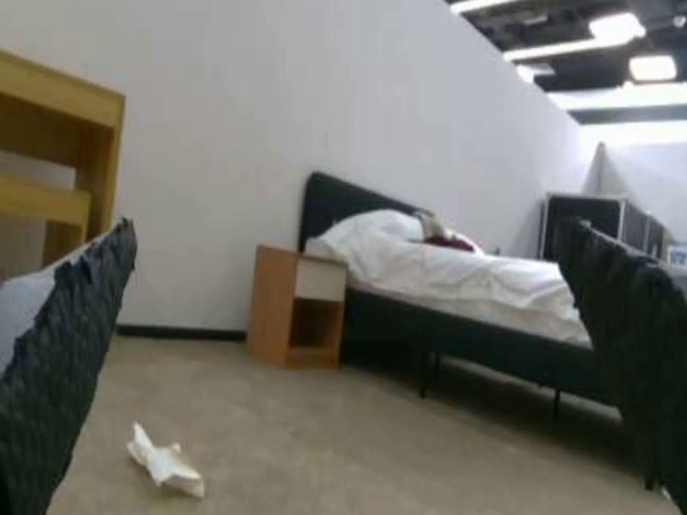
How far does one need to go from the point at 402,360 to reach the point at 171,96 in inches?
71.97

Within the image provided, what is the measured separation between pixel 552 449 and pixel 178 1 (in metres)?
2.251

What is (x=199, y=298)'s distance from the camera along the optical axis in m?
2.692

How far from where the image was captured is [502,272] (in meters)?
2.308

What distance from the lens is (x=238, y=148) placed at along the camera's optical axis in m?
2.805

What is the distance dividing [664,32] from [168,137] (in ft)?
24.158

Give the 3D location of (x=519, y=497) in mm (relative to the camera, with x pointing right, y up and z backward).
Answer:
(507, -520, -1555)

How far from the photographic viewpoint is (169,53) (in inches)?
97.84

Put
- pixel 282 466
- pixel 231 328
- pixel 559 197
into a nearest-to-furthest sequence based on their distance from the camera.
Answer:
pixel 282 466
pixel 231 328
pixel 559 197

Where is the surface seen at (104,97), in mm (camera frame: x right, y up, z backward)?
(-890, 450, -1871)

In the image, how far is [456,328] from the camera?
2.441m

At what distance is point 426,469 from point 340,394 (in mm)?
699

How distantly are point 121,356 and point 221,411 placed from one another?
0.614 m

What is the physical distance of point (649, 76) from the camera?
25.744 feet

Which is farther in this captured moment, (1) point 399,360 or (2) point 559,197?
(2) point 559,197

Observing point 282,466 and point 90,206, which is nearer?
point 282,466

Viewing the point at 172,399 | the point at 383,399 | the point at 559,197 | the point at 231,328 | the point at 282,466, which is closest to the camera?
the point at 282,466

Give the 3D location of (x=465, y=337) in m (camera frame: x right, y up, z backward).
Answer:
(0.549, -0.270, -2.410)

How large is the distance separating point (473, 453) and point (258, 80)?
1855 mm

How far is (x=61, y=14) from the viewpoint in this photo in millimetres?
2119

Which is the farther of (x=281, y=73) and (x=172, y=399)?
(x=281, y=73)

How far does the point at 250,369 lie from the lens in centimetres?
232.7

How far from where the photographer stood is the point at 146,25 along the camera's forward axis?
7.839 feet
